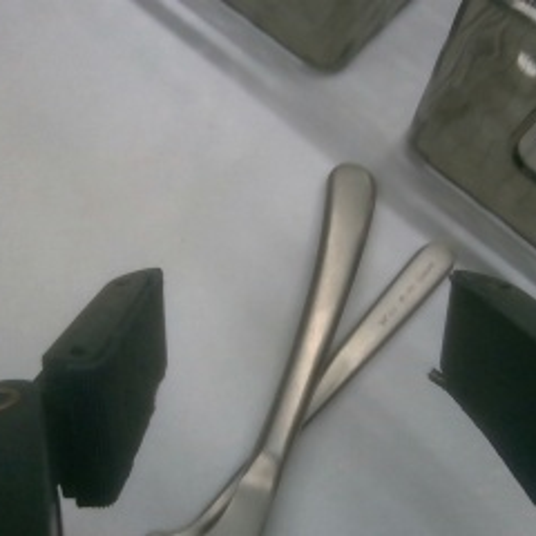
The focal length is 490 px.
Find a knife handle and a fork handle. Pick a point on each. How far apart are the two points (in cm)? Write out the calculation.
Knife handle: pixel (391, 304), depth ≈ 17.0 cm
Fork handle: pixel (340, 249), depth ≈ 17.4 cm
Offset across the image ≈ 2.6 cm
Depth offset = 17.4 - 17.0 = 0.4 cm
Total distance = sqrt(offset across the image^2 + depth offset^2) = sqrt(2.6^2 + 0.4^2) = 2.6 cm
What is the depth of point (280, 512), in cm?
15.5
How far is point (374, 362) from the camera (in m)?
0.166
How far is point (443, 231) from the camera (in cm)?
17.8
